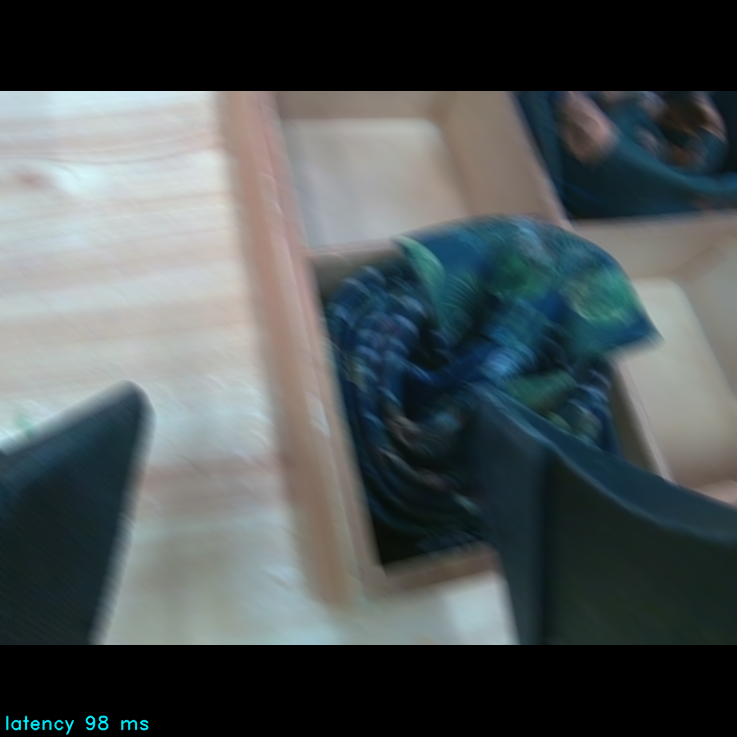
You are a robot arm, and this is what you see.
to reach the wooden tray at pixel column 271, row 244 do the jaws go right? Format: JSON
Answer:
{"result": false}
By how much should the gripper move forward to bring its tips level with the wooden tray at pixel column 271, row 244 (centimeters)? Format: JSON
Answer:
{"result_cm": 5.0}
